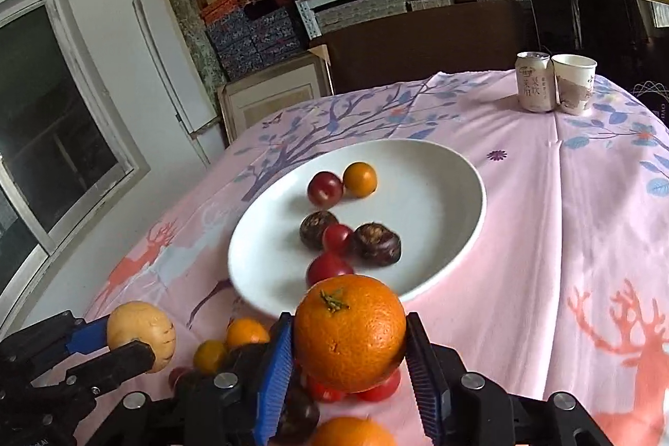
Scanning the image right to left, which of the pale yellow fruit at (136, 321) or the big orange at (349, 321) would the arm reach last?
Answer:
the pale yellow fruit
If the photo were rotated 180 degrees, which side of the pale yellow fruit at (136, 321) would the big orange at (349, 321) be on, right or left?
Answer:
left
